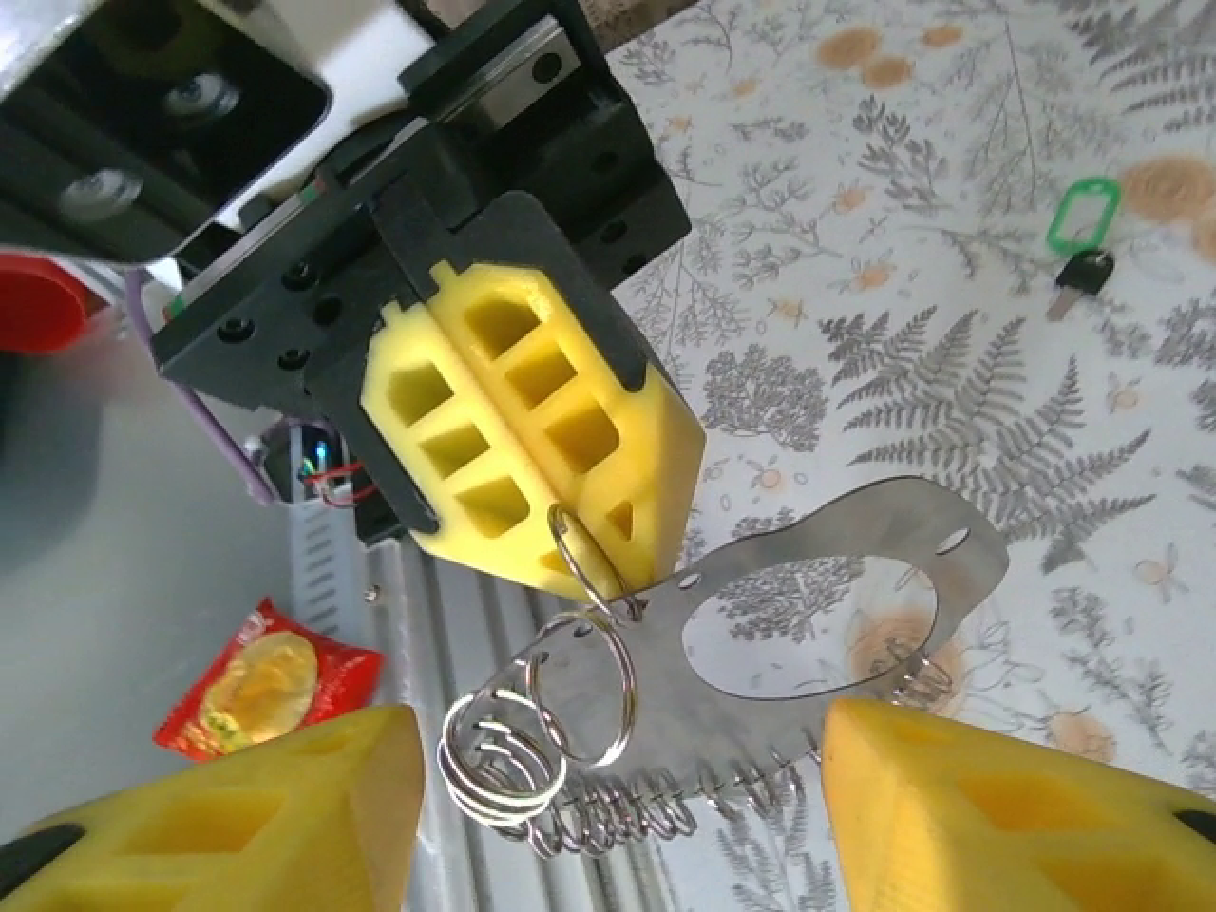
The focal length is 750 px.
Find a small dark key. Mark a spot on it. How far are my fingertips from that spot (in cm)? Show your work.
Where the fingertips would meet: at (623, 738), depth ≈ 9.3 cm
Small dark key: at (1083, 276), depth ≈ 32.2 cm
Forward = object depth - fingertip depth = 32.2 - 9.3 = 22.9 cm
Right of the fingertips ≈ 20.5 cm
Down from the fingertips ≈ -11.4 cm
Straight-line distance = sqrt(forward^2 + right^2 + down^2) = sqrt(22.9^2 + 20.5^2 + (-11.4)^2) = 32.8 cm
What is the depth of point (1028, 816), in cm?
7.1
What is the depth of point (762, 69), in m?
0.488
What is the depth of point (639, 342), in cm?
12.0
